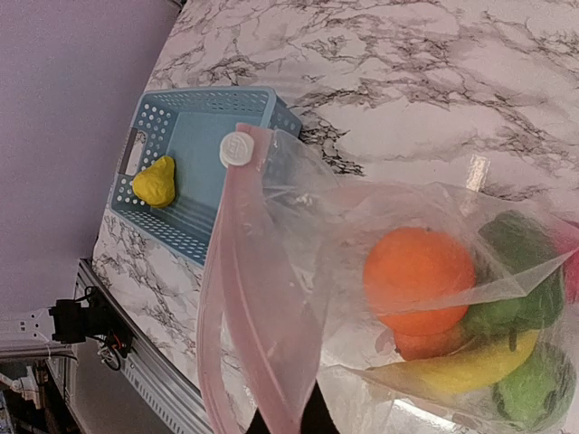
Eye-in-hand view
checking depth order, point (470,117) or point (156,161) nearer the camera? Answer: point (470,117)
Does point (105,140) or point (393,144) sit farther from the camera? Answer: point (105,140)
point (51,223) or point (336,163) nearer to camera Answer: point (336,163)
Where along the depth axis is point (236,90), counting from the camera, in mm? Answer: 346
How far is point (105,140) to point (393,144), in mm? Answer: 663
